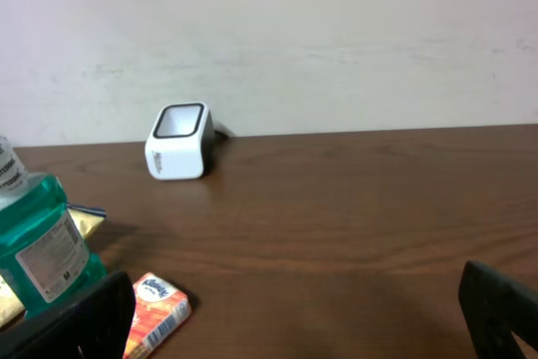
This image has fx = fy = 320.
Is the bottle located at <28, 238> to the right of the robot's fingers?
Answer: No.
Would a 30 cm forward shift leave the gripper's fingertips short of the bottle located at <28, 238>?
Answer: No.
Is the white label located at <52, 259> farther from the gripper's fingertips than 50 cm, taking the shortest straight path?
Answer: No.
